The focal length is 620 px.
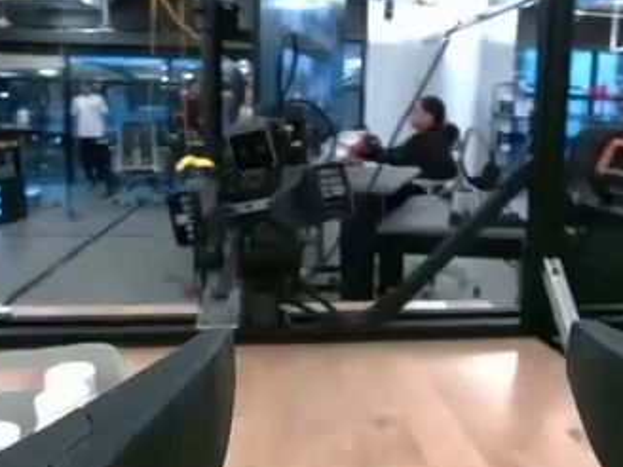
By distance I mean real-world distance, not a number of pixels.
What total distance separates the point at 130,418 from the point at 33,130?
5849 millimetres

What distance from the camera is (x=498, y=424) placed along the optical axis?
56.1 centimetres

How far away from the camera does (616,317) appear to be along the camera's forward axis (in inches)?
32.87

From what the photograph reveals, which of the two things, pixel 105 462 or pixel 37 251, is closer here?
pixel 105 462

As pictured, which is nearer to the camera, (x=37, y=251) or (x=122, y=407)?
(x=122, y=407)

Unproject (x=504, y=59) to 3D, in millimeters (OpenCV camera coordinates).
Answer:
(1534, -1378, 4810)

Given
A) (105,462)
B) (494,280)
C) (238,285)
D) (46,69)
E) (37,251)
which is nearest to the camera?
(105,462)

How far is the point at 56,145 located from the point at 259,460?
17.736 ft

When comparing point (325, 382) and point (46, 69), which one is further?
point (46, 69)

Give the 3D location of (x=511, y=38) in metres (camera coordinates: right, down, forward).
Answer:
(1.588, -1.538, 4.786)

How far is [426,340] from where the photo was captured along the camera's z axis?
0.785m

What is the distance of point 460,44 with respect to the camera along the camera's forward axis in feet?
16.077

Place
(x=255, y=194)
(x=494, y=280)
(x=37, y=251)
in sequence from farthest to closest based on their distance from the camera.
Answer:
(x=37, y=251), (x=494, y=280), (x=255, y=194)

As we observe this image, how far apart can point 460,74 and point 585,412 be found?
5157mm

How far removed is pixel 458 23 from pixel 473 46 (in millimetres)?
218

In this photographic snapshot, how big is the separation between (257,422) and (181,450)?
505 mm

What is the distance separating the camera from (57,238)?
4895 millimetres

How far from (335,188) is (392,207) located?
84.8 centimetres

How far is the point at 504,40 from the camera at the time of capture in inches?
189.13

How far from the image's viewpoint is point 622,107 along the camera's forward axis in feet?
16.467

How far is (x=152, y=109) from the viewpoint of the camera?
210.95 inches

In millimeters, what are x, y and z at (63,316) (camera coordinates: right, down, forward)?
(-320, 107, 811)

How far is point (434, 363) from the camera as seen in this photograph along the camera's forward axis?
2.331 ft
